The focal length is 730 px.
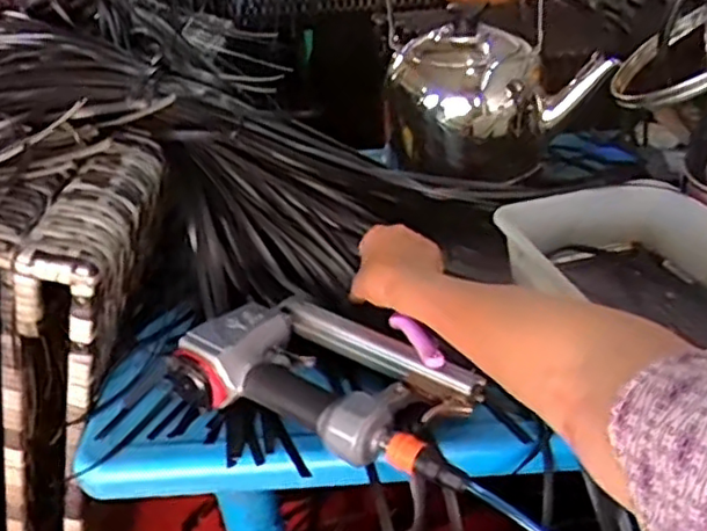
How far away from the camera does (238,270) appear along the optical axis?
2.526 ft

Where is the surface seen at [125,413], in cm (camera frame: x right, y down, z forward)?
(-20.4, 13.3, 65.7)

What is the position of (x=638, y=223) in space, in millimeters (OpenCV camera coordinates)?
(305, -45, 785)

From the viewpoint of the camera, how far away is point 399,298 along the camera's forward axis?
633 mm

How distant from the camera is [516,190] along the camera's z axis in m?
0.815

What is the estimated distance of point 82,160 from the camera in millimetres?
714

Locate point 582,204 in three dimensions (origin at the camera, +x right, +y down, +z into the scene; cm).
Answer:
(24.3, -6.5, 77.9)

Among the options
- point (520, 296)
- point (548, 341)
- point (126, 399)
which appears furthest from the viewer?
point (126, 399)

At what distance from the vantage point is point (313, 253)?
2.537ft

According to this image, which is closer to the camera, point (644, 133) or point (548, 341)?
point (548, 341)

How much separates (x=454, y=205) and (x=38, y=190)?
1.383 feet

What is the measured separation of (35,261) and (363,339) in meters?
0.287

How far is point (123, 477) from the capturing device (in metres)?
0.617

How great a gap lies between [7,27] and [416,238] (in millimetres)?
561

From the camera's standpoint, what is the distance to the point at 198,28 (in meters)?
1.075

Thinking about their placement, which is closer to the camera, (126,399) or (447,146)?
(126,399)

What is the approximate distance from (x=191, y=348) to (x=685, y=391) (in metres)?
0.417

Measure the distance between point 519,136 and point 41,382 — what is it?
0.631 m

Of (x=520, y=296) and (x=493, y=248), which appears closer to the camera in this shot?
(x=520, y=296)

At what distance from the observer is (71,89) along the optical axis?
29.20 inches

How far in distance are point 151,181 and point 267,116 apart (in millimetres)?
156

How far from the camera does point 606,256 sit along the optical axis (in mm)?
790

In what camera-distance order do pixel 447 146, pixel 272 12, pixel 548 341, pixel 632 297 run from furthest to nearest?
pixel 272 12 → pixel 447 146 → pixel 632 297 → pixel 548 341
